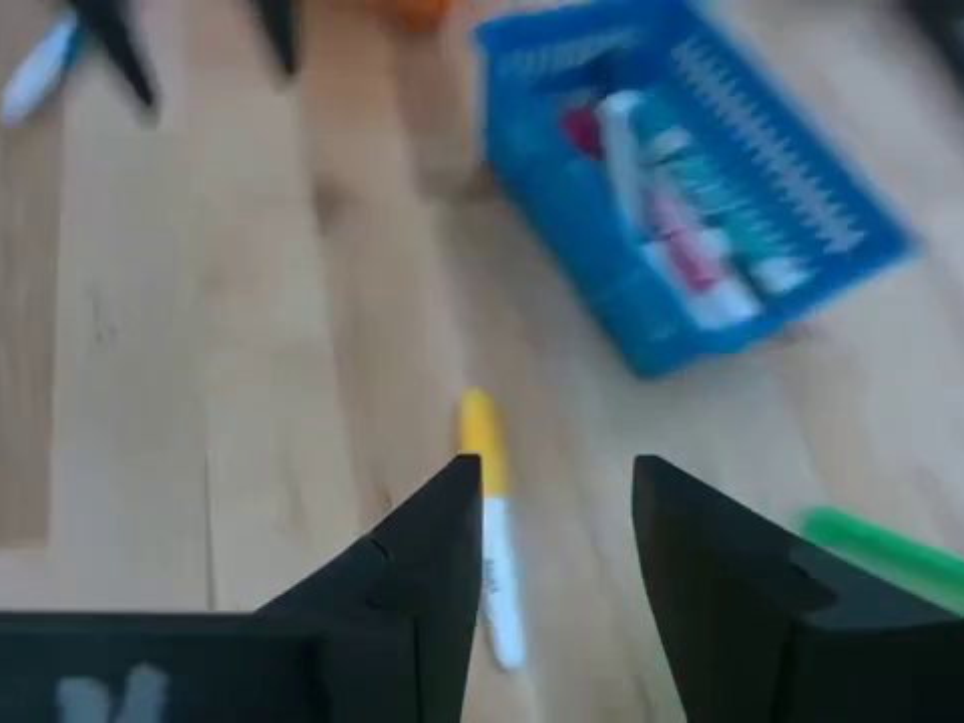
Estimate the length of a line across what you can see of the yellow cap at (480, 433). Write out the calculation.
Real span ≈ 3.8 cm
Endpoints: (473, 388), (491, 497)
Span in pixels = √((491 - 473)² + (497 - 388)²) = 110 px
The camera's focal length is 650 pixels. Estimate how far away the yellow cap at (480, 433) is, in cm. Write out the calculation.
Depth = focal length × real span / span in pixels = 650 × 3.8 / 110 = 22.5 cm
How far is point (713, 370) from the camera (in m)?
0.265
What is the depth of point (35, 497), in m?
0.189
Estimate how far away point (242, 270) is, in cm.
23.7
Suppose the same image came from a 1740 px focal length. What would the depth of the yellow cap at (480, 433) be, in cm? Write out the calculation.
Depth = focal length × real span / span in pixels = 1740 × 3.8 / 110 = 60.1 cm
